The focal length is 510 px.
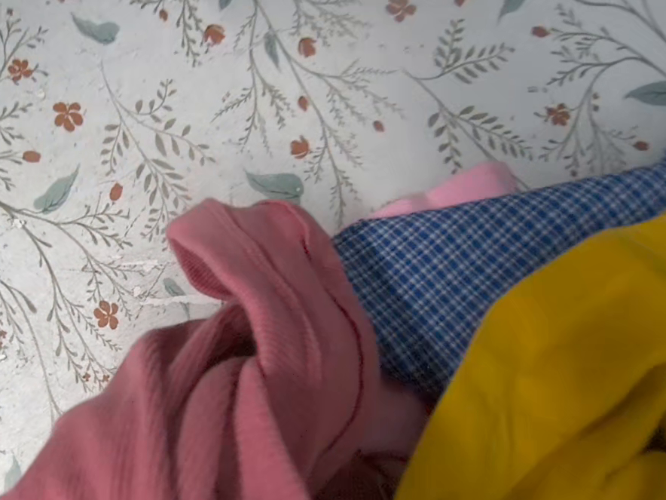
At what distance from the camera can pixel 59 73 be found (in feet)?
0.844

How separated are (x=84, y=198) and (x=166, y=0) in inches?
4.62

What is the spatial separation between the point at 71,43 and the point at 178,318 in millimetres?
156

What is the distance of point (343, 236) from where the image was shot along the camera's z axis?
258 mm

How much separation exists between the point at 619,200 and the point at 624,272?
0.047 meters

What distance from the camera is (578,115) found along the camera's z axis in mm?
360

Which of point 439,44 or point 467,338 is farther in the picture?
point 439,44

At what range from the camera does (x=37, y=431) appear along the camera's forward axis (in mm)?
220

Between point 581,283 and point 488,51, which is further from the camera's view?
point 488,51

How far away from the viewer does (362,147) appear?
0.310m

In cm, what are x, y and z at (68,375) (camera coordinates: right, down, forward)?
(-13.3, 6.0, 23.1)

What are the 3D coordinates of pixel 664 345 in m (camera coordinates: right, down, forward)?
(0.110, 0.034, 0.223)

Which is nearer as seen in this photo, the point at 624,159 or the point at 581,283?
the point at 581,283

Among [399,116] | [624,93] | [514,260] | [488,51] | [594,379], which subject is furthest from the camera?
[624,93]

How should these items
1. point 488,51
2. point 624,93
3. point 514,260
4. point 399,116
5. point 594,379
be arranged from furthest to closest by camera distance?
point 624,93 > point 488,51 > point 399,116 > point 514,260 > point 594,379

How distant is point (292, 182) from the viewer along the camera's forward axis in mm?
292

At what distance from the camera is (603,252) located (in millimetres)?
244

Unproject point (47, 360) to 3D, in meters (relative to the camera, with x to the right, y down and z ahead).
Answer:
(-0.145, 0.053, 0.228)

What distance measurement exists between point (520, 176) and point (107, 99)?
238mm

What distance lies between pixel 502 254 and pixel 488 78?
0.127m

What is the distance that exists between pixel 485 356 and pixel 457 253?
0.052 metres

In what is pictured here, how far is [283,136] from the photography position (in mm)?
296

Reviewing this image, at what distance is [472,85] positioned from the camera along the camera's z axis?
34.1cm
